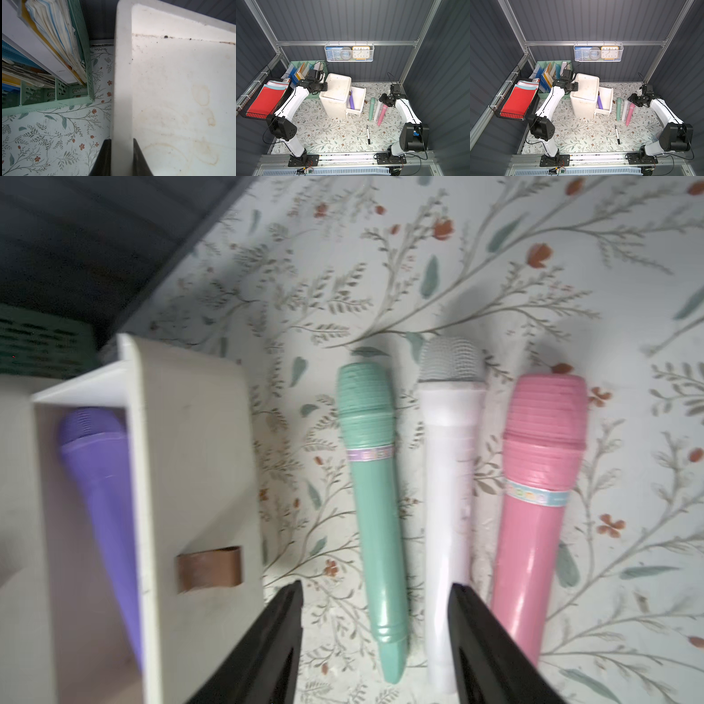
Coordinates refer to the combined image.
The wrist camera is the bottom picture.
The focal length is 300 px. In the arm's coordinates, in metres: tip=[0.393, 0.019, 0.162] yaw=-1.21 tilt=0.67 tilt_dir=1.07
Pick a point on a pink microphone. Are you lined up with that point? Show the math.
Pink microphone: pixel (540, 468)
Going straight down, the gripper lands at: (464, 515)
Error right in the image ≈ 0.046 m
Error up in the image ≈ 0.033 m
Image right, in the arm's axes = (cos(yaw), sin(yaw)) = (cos(-1.21), sin(-1.21)) = (0.353, -0.936)
Image up, in the arm's axes = (-sin(yaw), cos(yaw)) = (0.936, 0.353)
Move = error right × image right + error up × image up = 0.046 × (0.353, -0.936) + 0.033 × (0.936, 0.353) = (0.047, -0.031) m
New position = tip + move = (0.393, 0.019) + (0.047, -0.031) = (0.440, -0.012) m
Distance to move = √(0.047² + (-0.031)²) = 0.056 m
Lined up (within 0.02 m)? 0.056 ≥ 0.02, so no
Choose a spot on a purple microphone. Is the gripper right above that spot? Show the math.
Purple microphone: pixel (97, 468)
Going straight down, the gripper lands at: (464, 515)
Error right in the image ≈ -0.274 m
Error up in the image ≈ 0.024 m
Image right, in the arm's axes = (cos(yaw), sin(yaw)) = (cos(-1.21), sin(-1.21)) = (0.353, -0.936)
Image up, in the arm's axes = (-sin(yaw), cos(yaw)) = (0.936, 0.353)
Move = error right × image right + error up × image up = -0.274 × (0.353, -0.936) + 0.024 × (0.936, 0.353) = (-0.074, 0.265) m
New position = tip + move = (0.393, 0.019) + (-0.074, 0.265) = (0.319, 0.284) m
Distance to move = √((-0.074)² + 0.265²) = 0.275 m
Lined up (within 0.02 m)? 0.275 ≥ 0.02, so no
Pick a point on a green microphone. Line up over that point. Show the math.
Green microphone: pixel (371, 492)
Going straight down, the gripper lands at: (464, 515)
Error right in the image ≈ -0.070 m
Error up in the image ≈ 0.010 m
Image right, in the arm's axes = (cos(yaw), sin(yaw)) = (cos(-1.21), sin(-1.21)) = (0.353, -0.936)
Image up, in the arm's axes = (-sin(yaw), cos(yaw)) = (0.936, 0.353)
Move = error right × image right + error up × image up = -0.070 × (0.353, -0.936) + 0.010 × (0.936, 0.353) = (-0.015, 0.069) m
New position = tip + move = (0.393, 0.019) + (-0.015, 0.069) = (0.378, 0.088) m
Distance to move = √((-0.015)² + 0.069²) = 0.071 m
Lined up before moving (within 0.02 m)? 0.071 ≥ 0.02, so no
